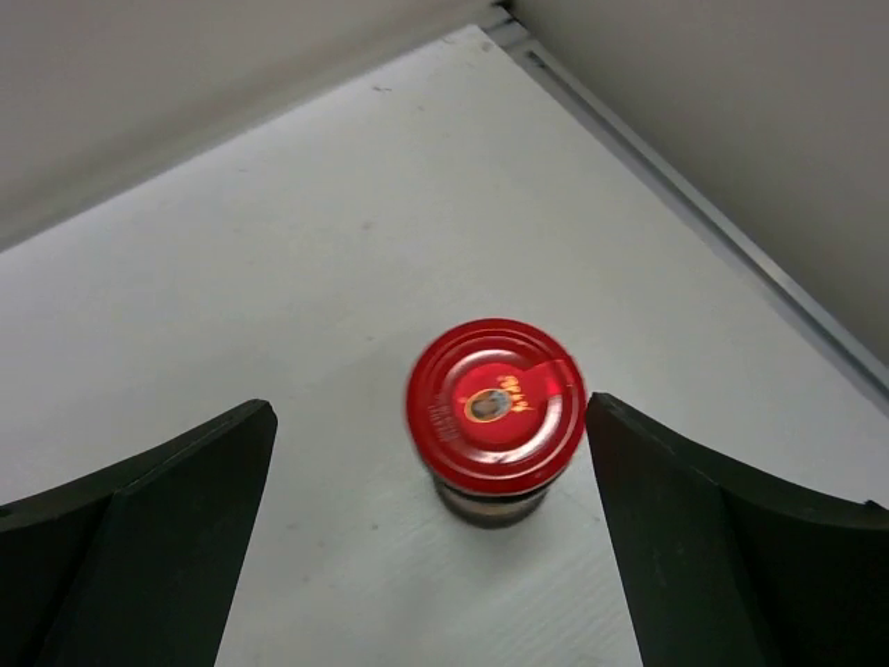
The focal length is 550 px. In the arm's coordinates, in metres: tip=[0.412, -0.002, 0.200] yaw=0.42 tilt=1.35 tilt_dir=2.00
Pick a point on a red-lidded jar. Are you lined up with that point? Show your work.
Red-lidded jar: pixel (495, 389)
Where the gripper would land if it went straight down: (444, 453)
Error right in the image ≈ 0.019 m
Error up in the image ≈ 0.022 m
Image right, in the arm's axes = (cos(yaw), sin(yaw)) = (cos(0.42), sin(0.42)) = (0.913, 0.408)
Image up, in the arm's axes = (-sin(yaw), cos(yaw)) = (-0.408, 0.913)
Move = error right × image right + error up × image up = 0.019 × (0.913, 0.408) + 0.022 × (-0.408, 0.913) = (0.008, 0.028) m
Target = tip + move = (0.412, -0.002) + (0.008, 0.028) = (0.420, 0.026) m
Distance to move = √(0.008² + 0.028²) = 0.029 m
Lined up (within 0.02 m)? 0.029 ≥ 0.02, so no
